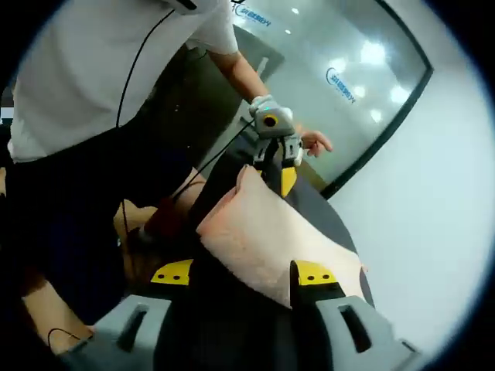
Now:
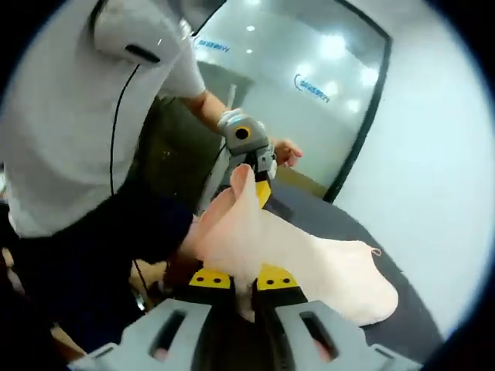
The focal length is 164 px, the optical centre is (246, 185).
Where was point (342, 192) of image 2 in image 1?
[339, 193]
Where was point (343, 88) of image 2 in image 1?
[371, 95]
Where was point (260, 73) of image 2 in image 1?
[294, 54]
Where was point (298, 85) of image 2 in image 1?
[329, 78]
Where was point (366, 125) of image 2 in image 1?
[383, 138]
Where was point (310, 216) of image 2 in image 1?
[306, 204]
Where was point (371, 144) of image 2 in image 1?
[382, 157]
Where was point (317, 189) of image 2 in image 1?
[317, 182]
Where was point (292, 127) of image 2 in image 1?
[311, 115]
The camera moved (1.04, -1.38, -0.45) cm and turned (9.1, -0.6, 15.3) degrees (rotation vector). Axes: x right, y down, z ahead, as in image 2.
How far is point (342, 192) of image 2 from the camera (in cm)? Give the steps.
Same point in image 1: (339, 193)
Lens distortion: too large to triangulate
Depth by eye ~ 91.1 cm
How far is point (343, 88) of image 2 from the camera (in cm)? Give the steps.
Same point in image 1: (371, 95)
Lens distortion: too large to triangulate
Depth by eye ~ 75.4 cm
